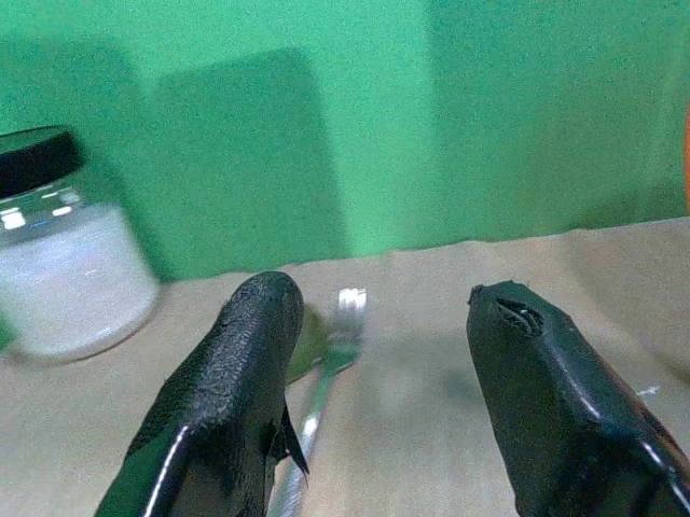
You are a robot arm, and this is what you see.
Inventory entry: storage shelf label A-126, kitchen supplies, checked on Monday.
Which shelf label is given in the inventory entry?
The shelf label is A-126.
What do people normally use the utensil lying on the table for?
It is a fork, normally used for picking up and eating food.
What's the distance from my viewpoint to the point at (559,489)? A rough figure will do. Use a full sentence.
The z-distance from the camera to the point at (559,489) is 64 millimetres.
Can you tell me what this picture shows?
Two dark gripper fingers reach over a beige surface with a fork, a roundish green object and a dark-lidded jar of white contents, in front of a green backdrop.
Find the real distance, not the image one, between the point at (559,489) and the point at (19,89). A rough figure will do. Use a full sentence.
The actual distance between the point at (559,489) and the point at (19,89) is close to 423 millimetres.
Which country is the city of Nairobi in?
Nairobi is in Kenya.
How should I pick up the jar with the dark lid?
Grip its body, keeping it upright.
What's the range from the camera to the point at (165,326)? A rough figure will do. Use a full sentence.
From the lens, the point at (165,326) is about 360 millimetres away.
